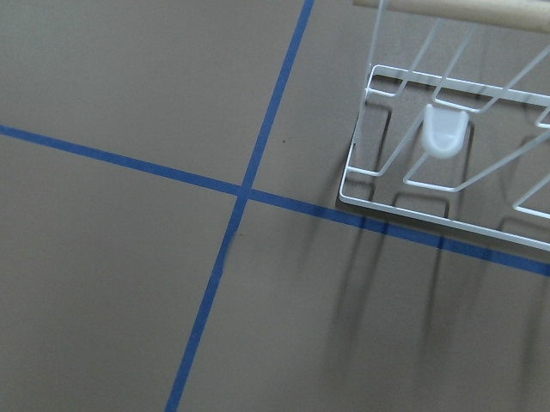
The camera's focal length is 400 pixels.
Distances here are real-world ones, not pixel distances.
Length of the straight line joining pixel (x=143, y=286) and pixel (x=25, y=324)? Use a full sentence.
As the crow flies, pixel (x=143, y=286) to pixel (x=25, y=324) is 115 millimetres.
Guess how far pixel (x=25, y=324) is from the lens. Use a full sentence.
Relative to the camera, pixel (x=25, y=324) sits at a depth of 357 millimetres.
From the camera, how far is pixel (x=127, y=271)? Use a full sentence.
The camera sees pixel (x=127, y=271) at a depth of 358 millimetres.
Range to pixel (x=309, y=297)? Use a full sentence.
Relative to the camera, pixel (x=309, y=297) sits at a depth of 331 millimetres.
Out of pixel (x=203, y=75) and pixel (x=111, y=317), which one is the farther away? Use a full sentence.
Between pixel (x=203, y=75) and pixel (x=111, y=317), the greater distance from the camera belongs to pixel (x=203, y=75).
Estimate depth: pixel (x=143, y=286). Use a full sentence.
Pixel (x=143, y=286) has a depth from the camera of 352 millimetres.
If I'm looking through this camera, how far away is pixel (x=53, y=321)? Use a full sentence.
In camera coordinates, pixel (x=53, y=321) has a depth of 354 millimetres.
